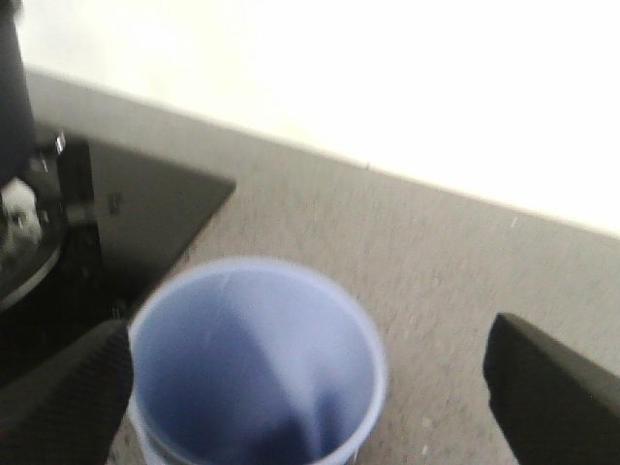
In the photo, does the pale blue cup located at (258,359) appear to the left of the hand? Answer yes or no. yes
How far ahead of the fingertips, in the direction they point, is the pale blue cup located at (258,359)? 7.8 centimeters
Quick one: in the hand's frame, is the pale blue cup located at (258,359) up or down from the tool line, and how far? down: 6.1 centimeters
